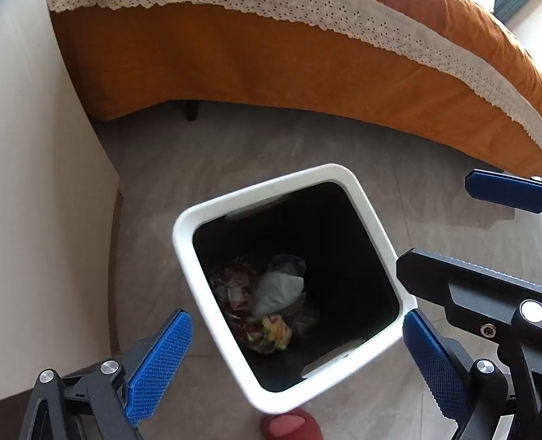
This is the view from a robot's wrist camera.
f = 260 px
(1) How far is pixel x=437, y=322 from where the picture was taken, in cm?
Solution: Close to 56.9 centimetres.
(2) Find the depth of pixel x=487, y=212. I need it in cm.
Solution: It's roughly 78.7 centimetres from the lens.
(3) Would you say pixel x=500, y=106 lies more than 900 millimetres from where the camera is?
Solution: no
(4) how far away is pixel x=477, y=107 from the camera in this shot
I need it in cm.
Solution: 43.9 centimetres, roughly.
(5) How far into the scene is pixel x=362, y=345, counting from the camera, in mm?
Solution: Maybe 232 millimetres.
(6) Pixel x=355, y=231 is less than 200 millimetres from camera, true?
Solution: no
